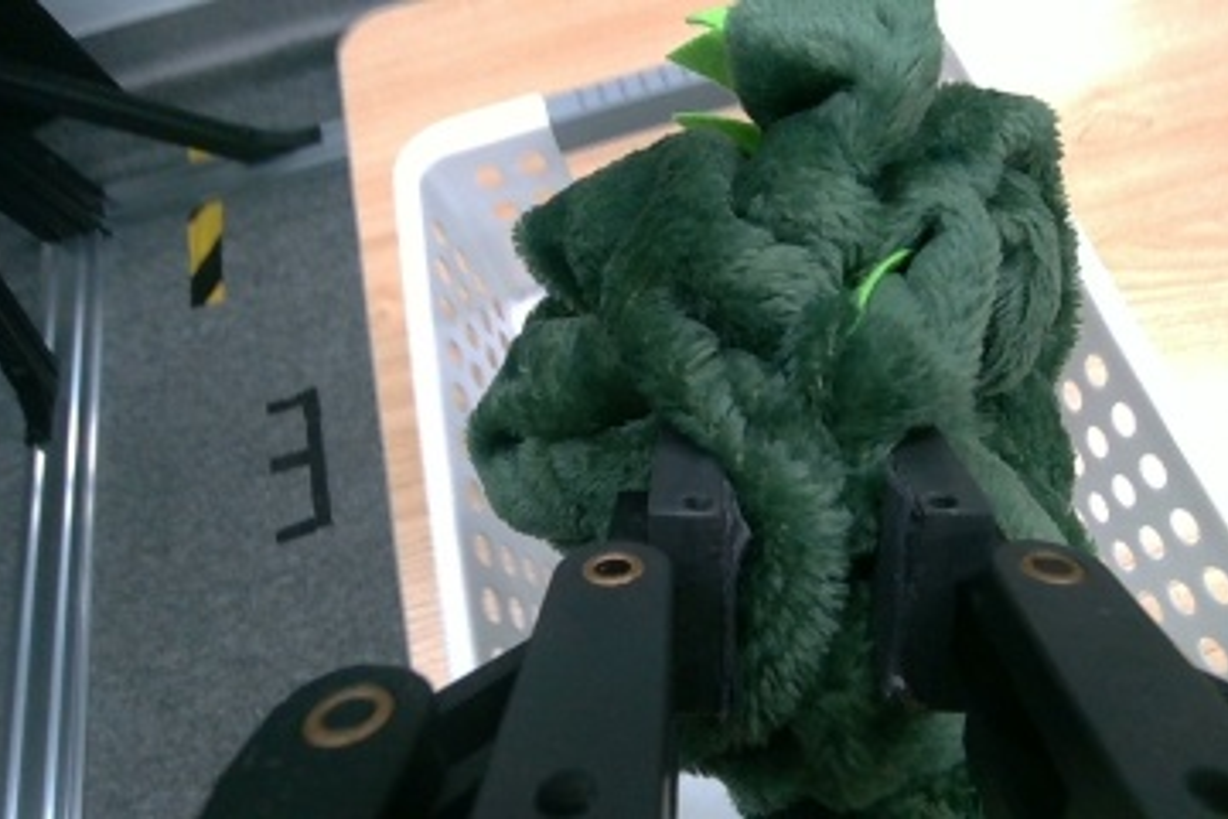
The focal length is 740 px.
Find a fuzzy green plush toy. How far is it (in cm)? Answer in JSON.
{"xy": [803, 271], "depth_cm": 8.3}
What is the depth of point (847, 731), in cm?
8.6
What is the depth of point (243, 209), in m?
1.10
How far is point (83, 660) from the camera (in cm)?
86.4
